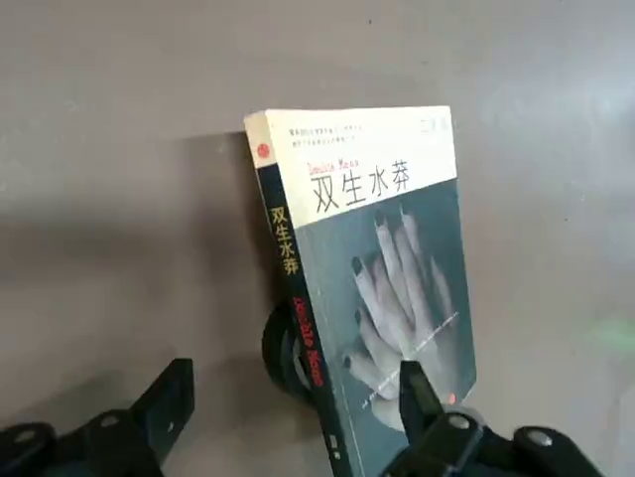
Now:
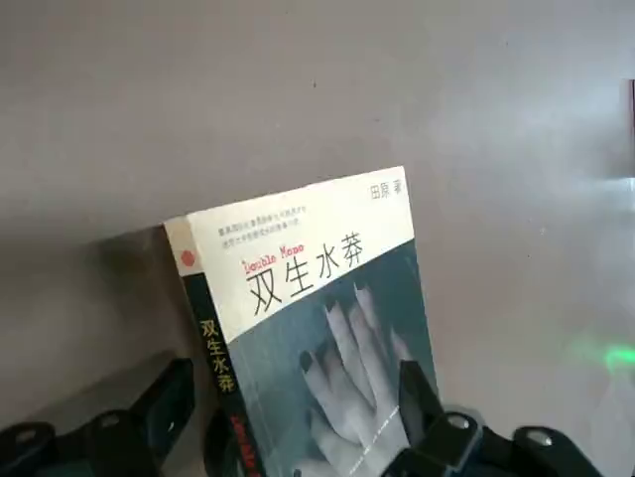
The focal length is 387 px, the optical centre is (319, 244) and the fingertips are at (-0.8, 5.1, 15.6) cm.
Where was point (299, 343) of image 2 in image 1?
[351, 248]
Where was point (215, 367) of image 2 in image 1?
[282, 251]
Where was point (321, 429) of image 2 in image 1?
[368, 329]
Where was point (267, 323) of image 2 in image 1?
[326, 222]
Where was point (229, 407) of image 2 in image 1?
[293, 288]
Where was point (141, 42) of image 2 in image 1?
out of view
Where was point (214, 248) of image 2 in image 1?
[286, 145]
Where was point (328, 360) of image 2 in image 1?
[376, 270]
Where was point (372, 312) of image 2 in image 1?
[415, 238]
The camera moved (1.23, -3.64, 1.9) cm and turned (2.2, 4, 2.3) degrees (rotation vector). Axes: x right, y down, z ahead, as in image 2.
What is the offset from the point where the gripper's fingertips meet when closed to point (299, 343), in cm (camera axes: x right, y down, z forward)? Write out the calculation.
Match in image 1: (351, 248)
Lens distortion: small
Corrected for the turn = (351, 248) rotated by (-2.2, -4, -2.3) degrees = (324, 262)
Disparity in y = 262 − 343 = -81 px
Pixels from centre = 262 − 244 = 18 px
Depth = (focal length × move down − pixels from centre × move ahead) ÷ disparity = (387 × (-3.64) − 18 × 1.9) ÷ (-81) = (-1408.68 − 34.2) ÷ (-81) = -1442.88 ÷ (-81) = 17.8 cm
Right of the camera = (x − centre x) × depth ÷ focal length = (299 − 319) × 17.8 ÷ 387 = -0.9 cm
Down from the camera = (y − centre y) × depth ÷ focal length = (343 − 244) × 17.8 ÷ 387 = 4.6 cm
From the fingertips = (right, down, depth) − fingertips = (-0.9, 4.6, 17.8) − (-0.8, 5.1, 15.6) = (-0.1, -0.5, 2.2) cm
Between the fingers? no
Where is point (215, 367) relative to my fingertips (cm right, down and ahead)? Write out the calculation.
Match in image 1: (282, 251)
Lens distortion: small
Corrected for the turn = (282, 251) rotated by (-2.2, -4, -2.3) degrees = (255, 268)
Disparity in y = 268 − 367 = -99 px
Pixels from centre = 268 − 244 = 24 px
Depth = (focal length × move down − pixels from centre × move ahead) ÷ disparity = (387 × (-3.64) − 24 × 1.9) ÷ (-99) = (-1408.68 − 45.6) ÷ (-99) = -1454.28 ÷ (-99) = 14.7 cm
Right of the camera = (x − centre x) × depth ÷ focal length = (215 − 319) × 14.7 ÷ 387 = -4.0 cm
Down from the camera = (y − centre y) × depth ÷ focal length = (367 − 244) × 14.7 ÷ 387 = 4.7 cm
From the fingertips = (right, down, depth) − fingertips = (-4.0, 4.7, 14.7) − (-0.8, 5.1, 15.6) = (-3.2, -0.4, -0.9) cm
Between the fingers? maybe
